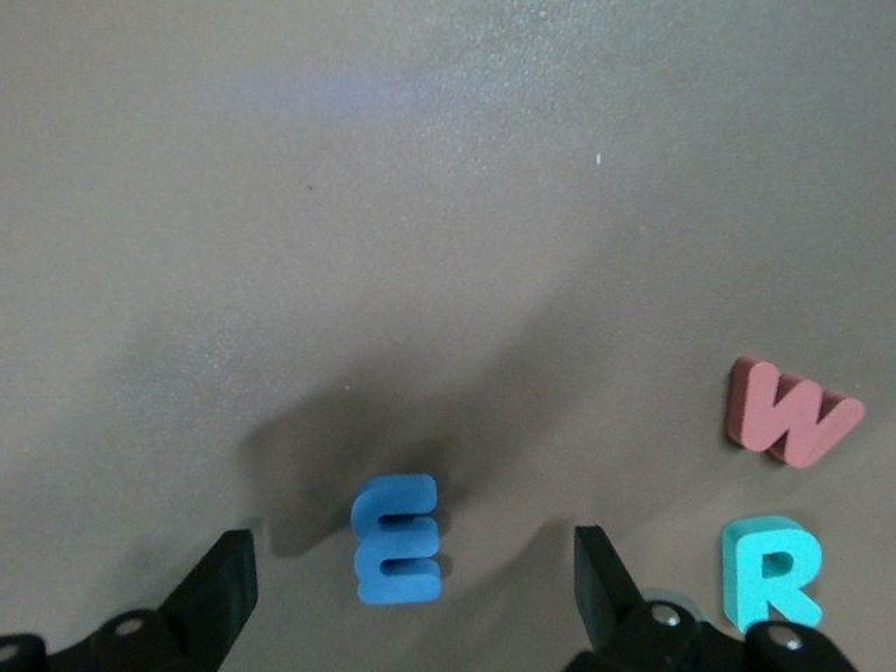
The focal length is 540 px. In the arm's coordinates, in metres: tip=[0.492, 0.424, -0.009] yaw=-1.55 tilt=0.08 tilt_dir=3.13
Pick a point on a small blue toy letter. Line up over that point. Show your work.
Small blue toy letter: pixel (770, 556)
Spot straight below the gripper: (415, 535)
Offset right in the image ≈ 0.108 m
Offset up in the image ≈ -0.007 m
Image right, in the arm's axes = (cos(yaw), sin(yaw)) = (cos(-1.55), sin(-1.55)) = (0.021, -1.000)
Image up, in the arm's axes = (-sin(yaw), cos(yaw)) = (1.000, 0.021)
Move = offset right × image right + offset up × image up = 0.108 × (0.021, -1.000) + (-0.007) × (1.000, 0.021) = (-0.005, -0.108) m
Target = tip + move = (0.492, 0.424) + (-0.005, -0.108) = (0.487, 0.316) m
Distance to move = √((-0.005)² + (-0.108)²) = 0.108 m
Lined up to begin with (within 0.02 m)? 0.108 ≥ 0.02, so no
